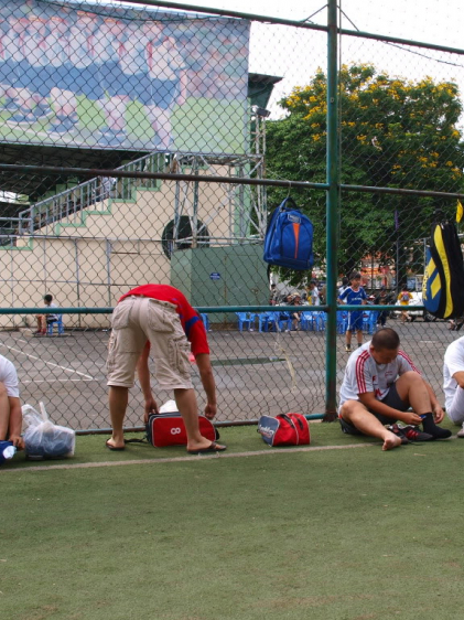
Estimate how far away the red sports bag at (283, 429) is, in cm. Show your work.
Edge pixels: (258, 431), (309, 427)
True size ≈ 35.2 cm
Size in pixels = √((309 - 258)² + (431 - 427)²) = 51 px
Focal length ≈ 800 px
Distance = focal length · true size / size in pixels = 800 · 35.2 / 51 = 552.2 cm
